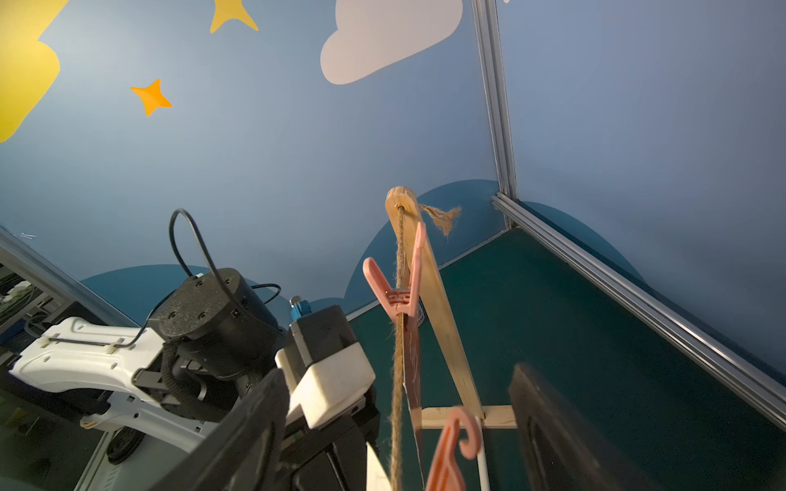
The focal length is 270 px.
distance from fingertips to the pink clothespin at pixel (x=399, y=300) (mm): 77
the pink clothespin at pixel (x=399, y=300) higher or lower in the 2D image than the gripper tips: higher
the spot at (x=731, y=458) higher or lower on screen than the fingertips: lower
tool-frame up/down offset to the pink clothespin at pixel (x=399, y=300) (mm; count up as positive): -25
